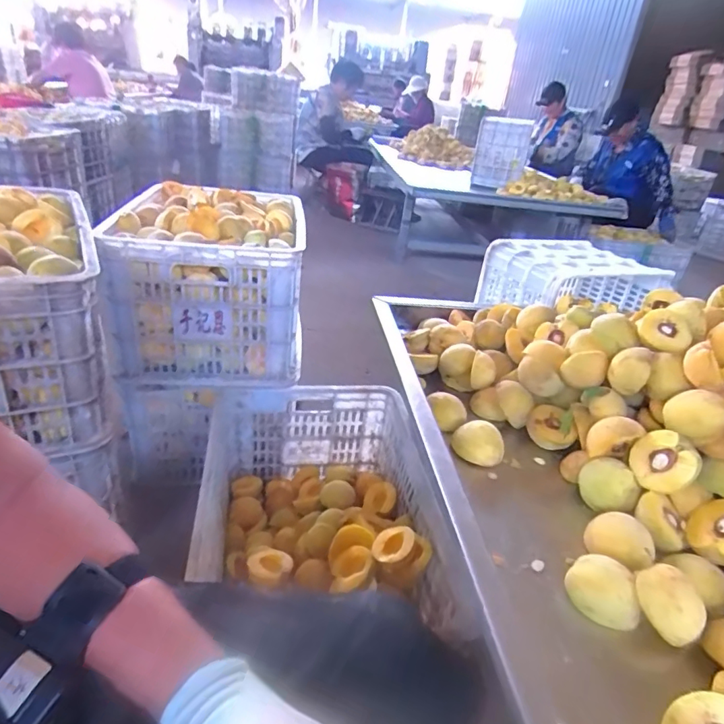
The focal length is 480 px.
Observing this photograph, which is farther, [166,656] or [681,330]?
[681,330]

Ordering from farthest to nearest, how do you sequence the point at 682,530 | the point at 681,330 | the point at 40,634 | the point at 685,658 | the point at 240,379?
the point at 240,379 > the point at 681,330 > the point at 682,530 > the point at 685,658 > the point at 40,634

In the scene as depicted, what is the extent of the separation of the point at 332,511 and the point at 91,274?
1.747 ft

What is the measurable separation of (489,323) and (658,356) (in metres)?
0.28

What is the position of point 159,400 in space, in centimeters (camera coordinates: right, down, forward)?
(-39.7, 7.6, 93.6)

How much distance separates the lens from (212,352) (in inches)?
36.62

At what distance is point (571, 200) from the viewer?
2449 mm

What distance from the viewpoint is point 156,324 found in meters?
0.88

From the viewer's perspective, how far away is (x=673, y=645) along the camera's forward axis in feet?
1.37

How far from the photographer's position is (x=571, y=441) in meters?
0.66

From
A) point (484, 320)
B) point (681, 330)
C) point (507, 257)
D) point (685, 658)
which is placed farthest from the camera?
point (507, 257)

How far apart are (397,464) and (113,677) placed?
0.65 m

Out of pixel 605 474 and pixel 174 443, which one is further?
pixel 174 443

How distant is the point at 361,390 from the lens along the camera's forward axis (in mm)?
987

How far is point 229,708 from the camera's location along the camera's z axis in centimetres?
27.1

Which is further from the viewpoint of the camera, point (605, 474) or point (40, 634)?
point (605, 474)

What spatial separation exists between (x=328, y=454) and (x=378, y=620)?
0.62 metres

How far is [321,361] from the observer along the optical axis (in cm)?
183.8

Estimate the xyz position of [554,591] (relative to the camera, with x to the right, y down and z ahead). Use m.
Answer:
(0.187, 0.223, 0.465)

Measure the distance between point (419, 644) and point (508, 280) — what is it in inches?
37.71

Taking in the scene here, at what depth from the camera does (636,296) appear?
4.111ft

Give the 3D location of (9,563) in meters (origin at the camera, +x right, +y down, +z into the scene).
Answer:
(-0.233, 0.133, 0.315)

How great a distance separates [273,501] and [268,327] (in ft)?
1.16
